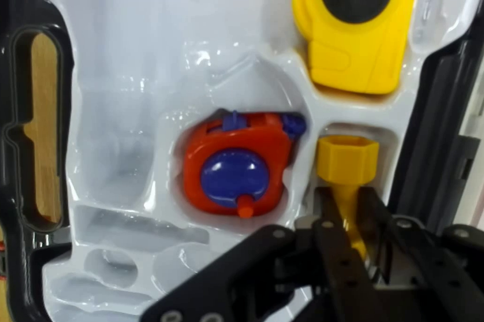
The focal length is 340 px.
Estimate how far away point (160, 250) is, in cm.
18.5
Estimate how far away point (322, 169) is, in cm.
15.0
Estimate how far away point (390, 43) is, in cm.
13.4
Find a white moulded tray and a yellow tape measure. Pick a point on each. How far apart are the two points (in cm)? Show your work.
White moulded tray: pixel (121, 154), depth ~ 17.6 cm
Yellow tape measure: pixel (355, 60), depth ~ 13.7 cm
Offset in the image plane ~ 11.8 cm
Depth offset = 17.6 - 13.7 = 3.9 cm
Total distance = sqrt(offset in the image plane**2 + depth offset**2) = sqrt(11.8**2 + 3.9**2) = 12.4 cm
